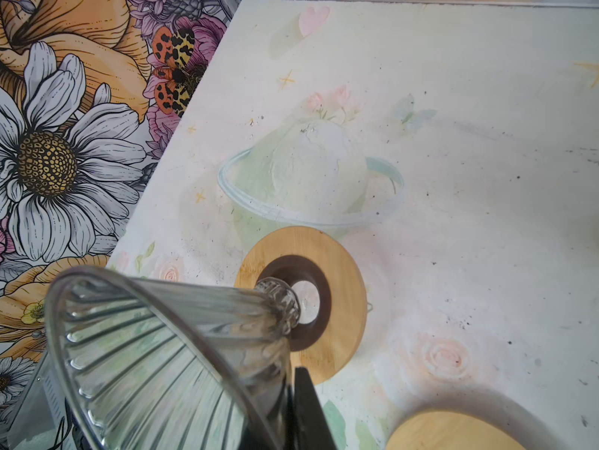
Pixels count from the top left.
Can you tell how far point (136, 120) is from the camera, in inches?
About 19.2 in.
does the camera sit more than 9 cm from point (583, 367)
Yes.
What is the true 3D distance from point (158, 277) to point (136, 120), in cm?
About 29.6 cm.
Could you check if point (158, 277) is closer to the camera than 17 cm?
No.
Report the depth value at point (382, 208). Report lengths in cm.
About 28.4 cm.
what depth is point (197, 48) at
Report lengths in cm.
About 52.4 cm.
